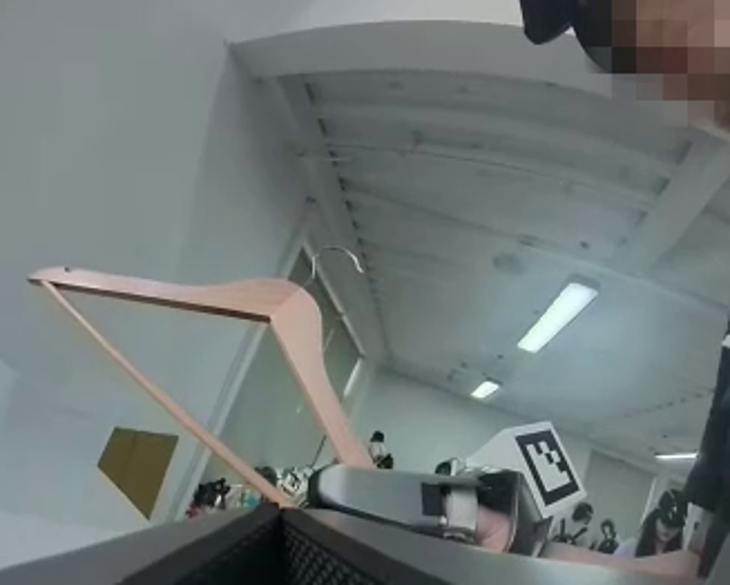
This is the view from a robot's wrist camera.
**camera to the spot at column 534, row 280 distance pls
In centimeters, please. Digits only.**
281.4

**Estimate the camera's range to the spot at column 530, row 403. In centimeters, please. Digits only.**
577.4

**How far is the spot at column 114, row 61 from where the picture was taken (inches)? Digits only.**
33.2

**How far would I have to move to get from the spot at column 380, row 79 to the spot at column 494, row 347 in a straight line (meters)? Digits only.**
3.460

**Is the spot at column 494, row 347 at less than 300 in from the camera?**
Yes

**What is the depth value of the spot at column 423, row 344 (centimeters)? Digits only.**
521.3

